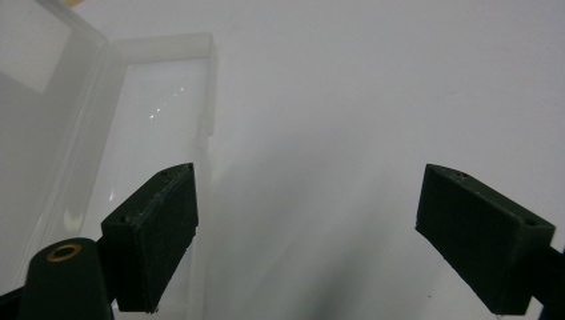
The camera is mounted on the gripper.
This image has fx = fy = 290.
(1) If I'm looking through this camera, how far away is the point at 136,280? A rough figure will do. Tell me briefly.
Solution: From where the picture was taken, the point at 136,280 is about 7 cm away.
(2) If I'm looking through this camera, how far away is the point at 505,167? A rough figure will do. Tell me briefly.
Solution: From where the picture was taken, the point at 505,167 is about 16 cm away.
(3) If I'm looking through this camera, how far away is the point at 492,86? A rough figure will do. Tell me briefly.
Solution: From where the picture was taken, the point at 492,86 is about 19 cm away.
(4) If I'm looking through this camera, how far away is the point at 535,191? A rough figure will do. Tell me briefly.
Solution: From where the picture was taken, the point at 535,191 is about 15 cm away.
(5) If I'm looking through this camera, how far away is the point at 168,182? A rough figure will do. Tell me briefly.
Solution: From where the picture was taken, the point at 168,182 is about 8 cm away.
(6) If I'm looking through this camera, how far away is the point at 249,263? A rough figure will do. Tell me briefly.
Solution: From where the picture was taken, the point at 249,263 is about 14 cm away.
